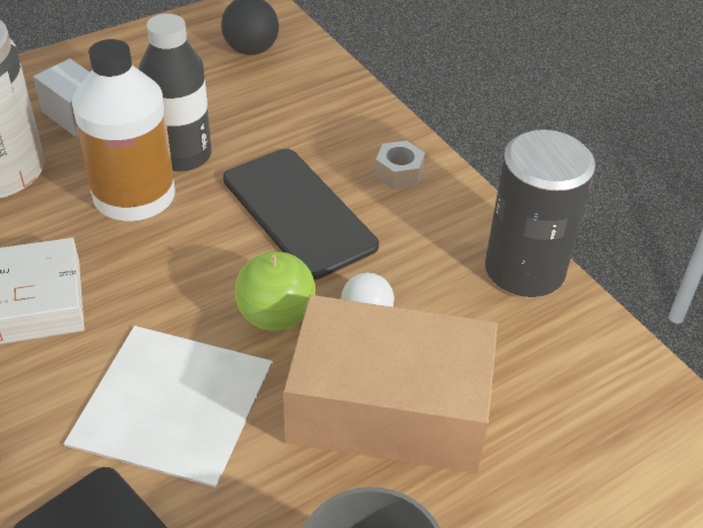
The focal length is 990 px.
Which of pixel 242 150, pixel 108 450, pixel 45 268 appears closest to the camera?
pixel 108 450

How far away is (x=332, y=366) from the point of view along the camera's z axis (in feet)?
2.146

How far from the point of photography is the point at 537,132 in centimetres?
73.2

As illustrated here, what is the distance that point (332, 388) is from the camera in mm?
642

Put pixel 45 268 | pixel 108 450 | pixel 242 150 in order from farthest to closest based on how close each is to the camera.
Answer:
pixel 242 150 → pixel 45 268 → pixel 108 450

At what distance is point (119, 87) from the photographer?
29.72 inches

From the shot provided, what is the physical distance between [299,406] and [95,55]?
30.7cm

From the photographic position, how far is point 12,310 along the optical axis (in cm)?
72.3

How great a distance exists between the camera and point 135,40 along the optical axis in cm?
101.0

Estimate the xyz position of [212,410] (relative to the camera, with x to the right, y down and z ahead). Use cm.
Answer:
(-9.6, 10.2, 69.7)

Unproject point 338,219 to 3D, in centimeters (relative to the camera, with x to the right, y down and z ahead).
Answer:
(-1.0, -3.7, 82.6)

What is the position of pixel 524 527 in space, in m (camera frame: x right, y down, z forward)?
(0.113, 0.171, 0.643)

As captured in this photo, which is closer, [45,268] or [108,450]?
[108,450]

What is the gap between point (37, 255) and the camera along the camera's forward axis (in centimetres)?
76.2

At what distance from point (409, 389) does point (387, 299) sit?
0.358 feet

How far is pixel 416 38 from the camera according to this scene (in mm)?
2493

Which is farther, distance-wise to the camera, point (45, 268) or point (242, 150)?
point (242, 150)

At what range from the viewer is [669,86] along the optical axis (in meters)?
2.386

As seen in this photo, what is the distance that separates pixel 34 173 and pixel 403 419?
40.6 centimetres

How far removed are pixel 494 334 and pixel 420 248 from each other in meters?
0.159

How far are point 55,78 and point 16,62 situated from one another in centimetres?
11.0

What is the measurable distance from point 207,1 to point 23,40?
1.528 meters
